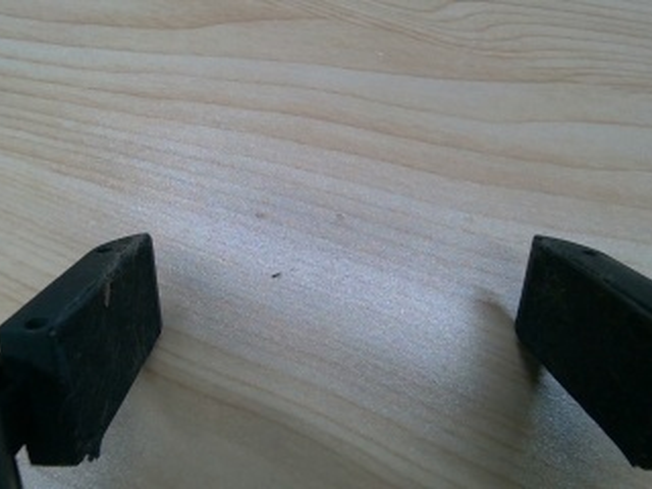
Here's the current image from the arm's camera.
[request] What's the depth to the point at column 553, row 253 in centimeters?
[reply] About 8.2 cm.
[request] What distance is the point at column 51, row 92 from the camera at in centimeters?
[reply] About 13.0 cm.
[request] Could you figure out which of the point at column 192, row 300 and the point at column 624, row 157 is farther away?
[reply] The point at column 624, row 157.
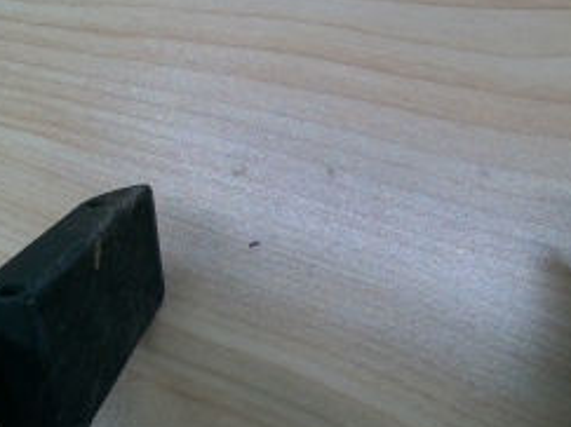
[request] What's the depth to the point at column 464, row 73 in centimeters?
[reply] About 12.0 cm.
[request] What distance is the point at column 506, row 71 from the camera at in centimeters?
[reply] About 11.9 cm.
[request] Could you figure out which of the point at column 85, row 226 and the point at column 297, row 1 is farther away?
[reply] The point at column 297, row 1.
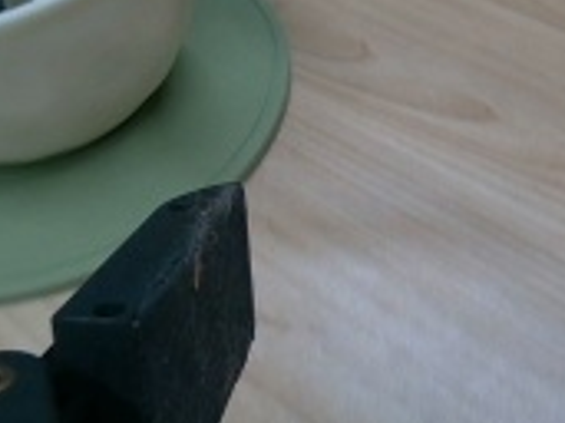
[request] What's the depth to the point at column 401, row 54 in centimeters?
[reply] About 24.1 cm.
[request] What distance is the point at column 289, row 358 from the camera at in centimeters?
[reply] About 17.9 cm.
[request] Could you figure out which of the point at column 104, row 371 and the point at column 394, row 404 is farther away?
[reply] The point at column 394, row 404.
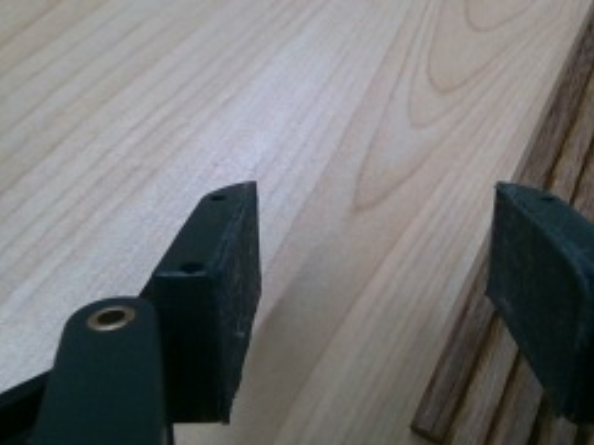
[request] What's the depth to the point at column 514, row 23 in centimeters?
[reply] About 16.3 cm.
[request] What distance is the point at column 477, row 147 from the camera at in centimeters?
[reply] About 14.0 cm.
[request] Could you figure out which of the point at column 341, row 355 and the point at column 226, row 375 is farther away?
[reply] The point at column 341, row 355.
